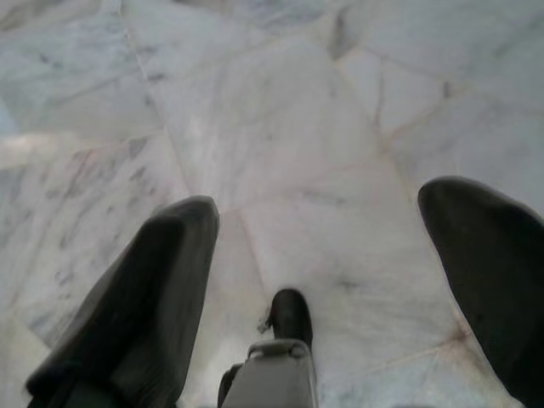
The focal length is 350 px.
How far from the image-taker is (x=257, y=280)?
25.57 inches

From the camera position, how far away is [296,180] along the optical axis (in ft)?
2.179

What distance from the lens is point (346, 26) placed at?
2.271ft

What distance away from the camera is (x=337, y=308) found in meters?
0.627

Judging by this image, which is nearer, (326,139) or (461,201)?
(461,201)

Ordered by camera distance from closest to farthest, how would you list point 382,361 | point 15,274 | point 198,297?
point 198,297 < point 382,361 < point 15,274

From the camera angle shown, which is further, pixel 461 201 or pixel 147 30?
pixel 147 30

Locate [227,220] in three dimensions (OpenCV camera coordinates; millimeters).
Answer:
(-87, 37, 672)

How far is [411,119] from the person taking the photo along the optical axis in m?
0.658

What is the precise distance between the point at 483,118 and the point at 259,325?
1.936 feet

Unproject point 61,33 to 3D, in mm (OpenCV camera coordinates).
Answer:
(-511, -410, 828)

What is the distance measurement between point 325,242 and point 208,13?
55.4 cm

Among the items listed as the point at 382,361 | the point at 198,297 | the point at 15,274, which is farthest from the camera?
the point at 15,274

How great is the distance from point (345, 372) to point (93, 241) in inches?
22.00

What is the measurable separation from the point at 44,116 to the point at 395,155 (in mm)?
784

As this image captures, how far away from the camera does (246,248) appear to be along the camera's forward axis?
66.1cm

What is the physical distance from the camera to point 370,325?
61.8cm

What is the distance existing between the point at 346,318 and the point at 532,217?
598 mm

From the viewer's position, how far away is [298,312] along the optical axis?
612mm

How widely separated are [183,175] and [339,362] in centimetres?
46.5

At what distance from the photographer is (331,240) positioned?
0.643m

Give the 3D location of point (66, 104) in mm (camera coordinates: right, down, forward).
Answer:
(-473, -224, 785)

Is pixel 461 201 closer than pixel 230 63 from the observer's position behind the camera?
Yes
